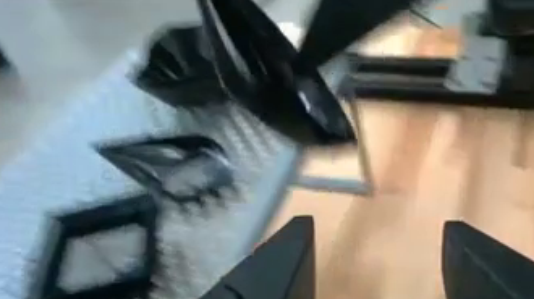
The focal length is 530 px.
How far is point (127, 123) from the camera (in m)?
0.418
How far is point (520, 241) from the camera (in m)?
0.455
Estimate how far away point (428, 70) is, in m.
0.654
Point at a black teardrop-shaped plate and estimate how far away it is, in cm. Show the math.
Location: (279, 88)
Endpoints: (220, 77), (276, 26)
Apparent size = √((276 − 220)² + (77 − 26)²) = 76 px
Actual size ≈ 2.7 cm
Distance from the camera = focal length × actual size / apparent size = 530 × 2.7 / 76 = 18.8 cm
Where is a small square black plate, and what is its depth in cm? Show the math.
Location: (122, 212)
Endpoints: (36, 265), (153, 243)
Apparent size = √((153 − 36)² + (265 − 243)²) = 119 px
Actual size ≈ 6.2 cm
Distance from the camera = focal length × actual size / apparent size = 530 × 6.2 / 119 = 27.6 cm
